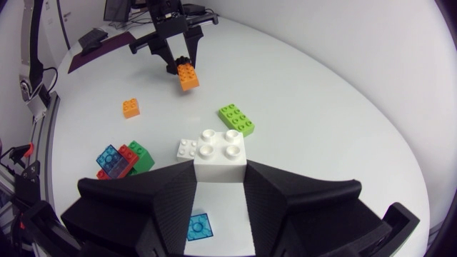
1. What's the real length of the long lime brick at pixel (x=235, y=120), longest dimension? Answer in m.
Roughly 0.065 metres.
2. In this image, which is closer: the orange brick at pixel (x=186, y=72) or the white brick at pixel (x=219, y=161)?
The white brick.
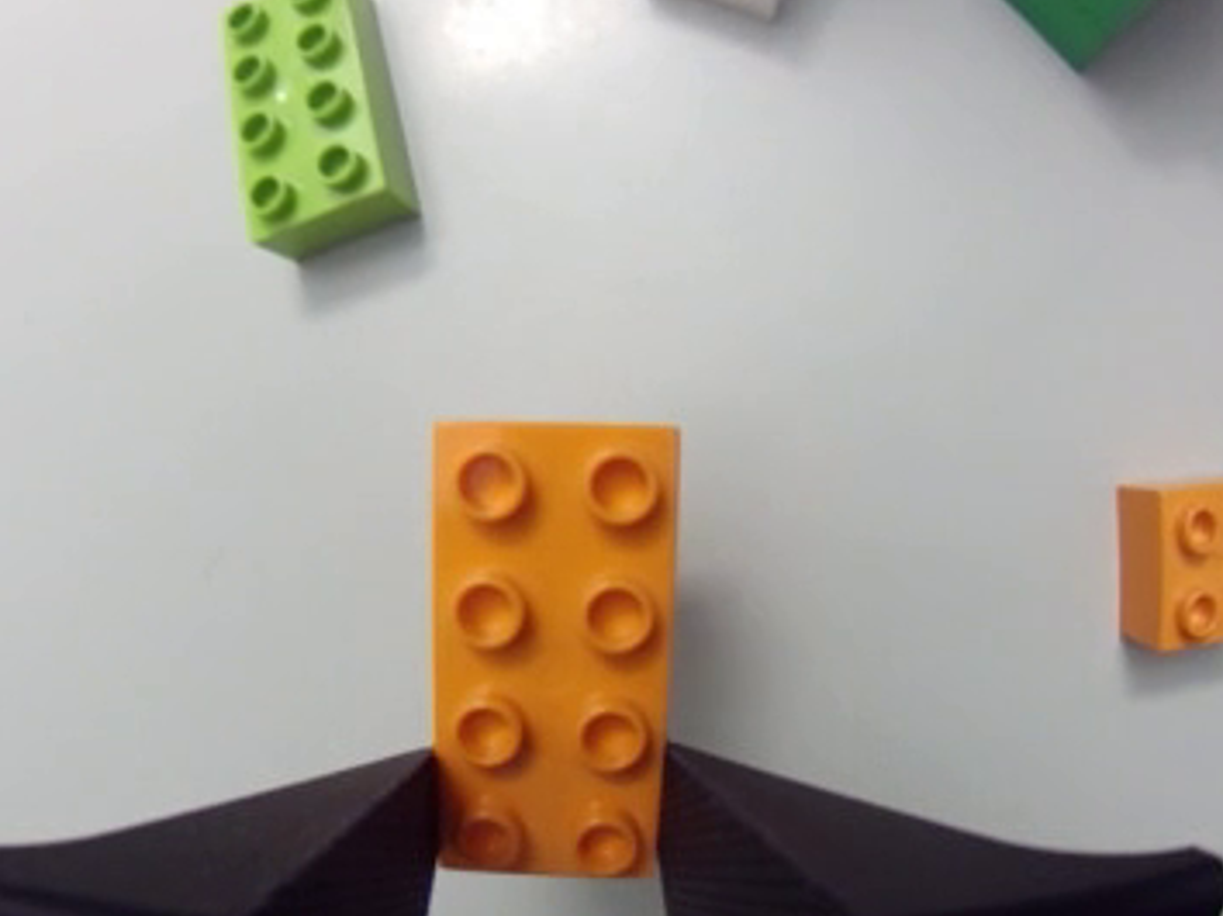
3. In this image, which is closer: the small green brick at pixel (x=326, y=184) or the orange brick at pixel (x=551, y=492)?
The orange brick.
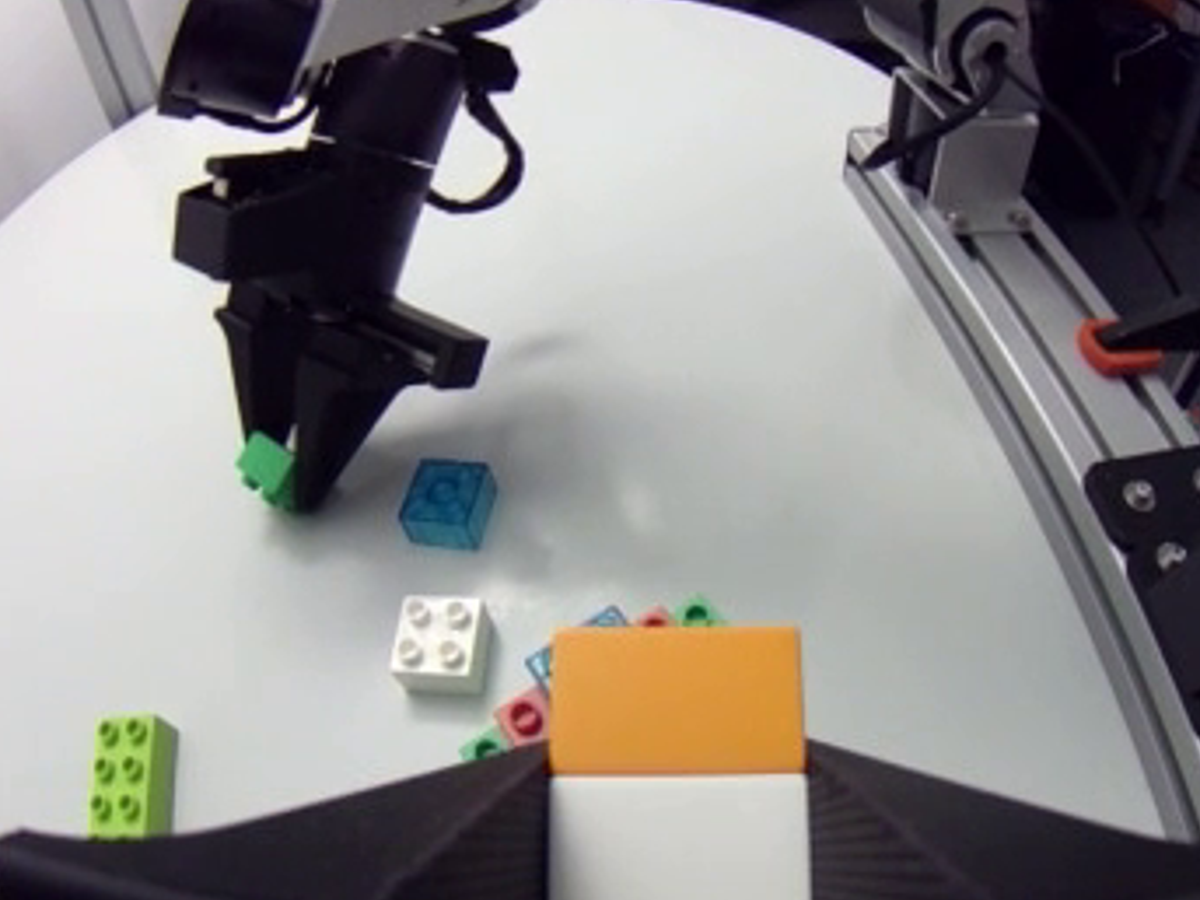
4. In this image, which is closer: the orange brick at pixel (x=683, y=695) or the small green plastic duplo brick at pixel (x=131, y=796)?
The orange brick.
